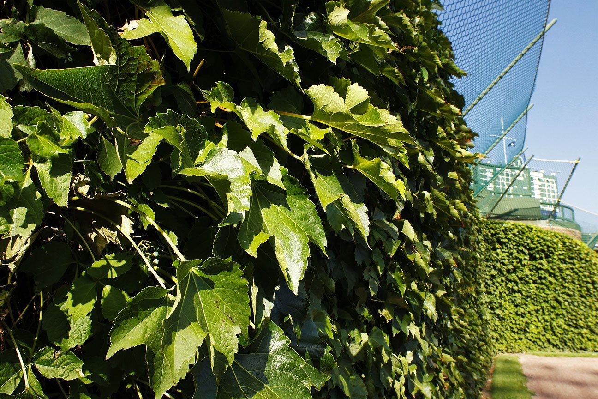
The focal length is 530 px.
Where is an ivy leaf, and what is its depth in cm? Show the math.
Pixel: (103, 80)
Edges: (26, 79), (163, 79)
Apparent span = 163 - 26 = 137 px
Actual span ≈ 10.9 cm
Distance = focal length · actual span / apparent span = 530 · 10.9 / 137 = 42.2 cm
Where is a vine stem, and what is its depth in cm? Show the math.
Pixel: (133, 243)
Edges: (75, 206), (176, 281)
Apparent span = √((176 - 75)² + (281 - 206)²) = 126 px
Actual span ≈ 10.6 cm
Distance = focal length · actual span / apparent span = 530 · 10.6 / 126 = 44.6 cm
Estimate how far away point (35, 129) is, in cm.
41.1
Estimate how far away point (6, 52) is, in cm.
43.7
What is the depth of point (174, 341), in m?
0.41
